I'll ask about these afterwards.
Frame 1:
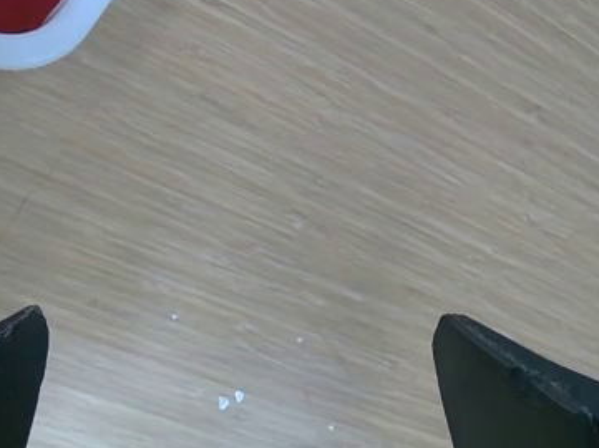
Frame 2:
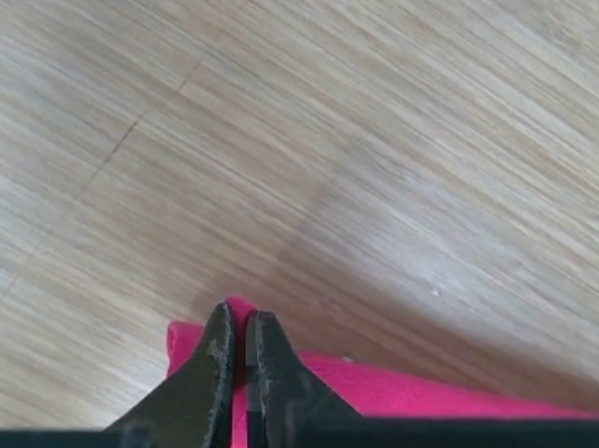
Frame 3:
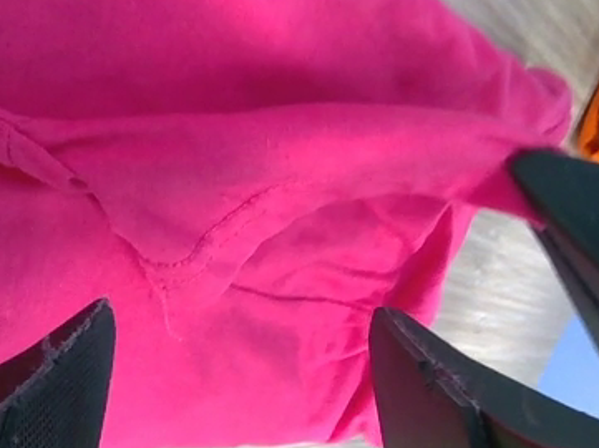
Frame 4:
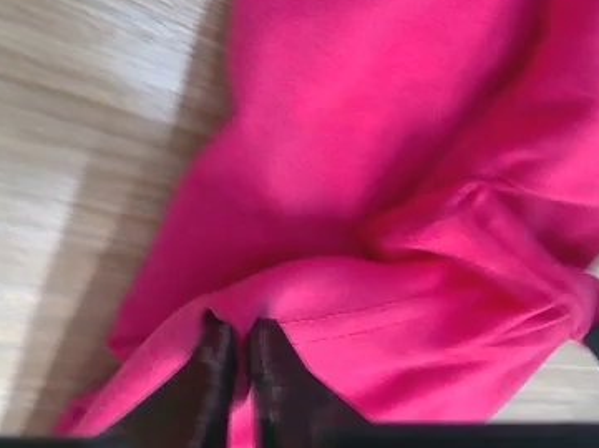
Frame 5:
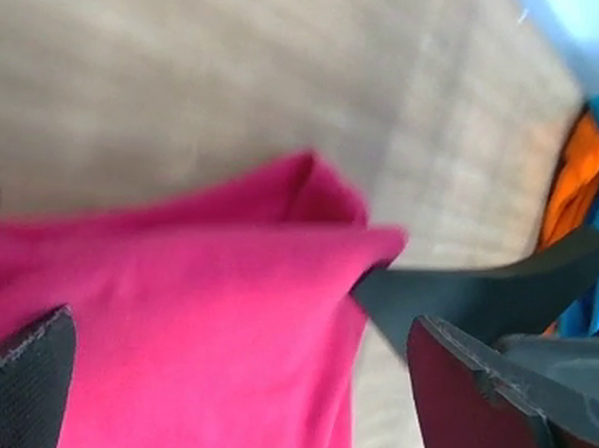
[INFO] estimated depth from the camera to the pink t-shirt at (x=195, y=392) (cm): 19.8
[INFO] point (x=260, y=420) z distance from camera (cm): 22.3
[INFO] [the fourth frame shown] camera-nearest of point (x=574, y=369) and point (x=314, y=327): point (x=314, y=327)
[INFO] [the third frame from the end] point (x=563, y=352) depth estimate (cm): 52.2
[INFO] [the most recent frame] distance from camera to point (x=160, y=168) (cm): 20.1
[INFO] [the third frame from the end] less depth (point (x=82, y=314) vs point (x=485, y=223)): point (x=82, y=314)
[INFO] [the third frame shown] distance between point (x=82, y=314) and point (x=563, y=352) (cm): 46.9
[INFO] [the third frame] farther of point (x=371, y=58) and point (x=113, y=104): point (x=371, y=58)
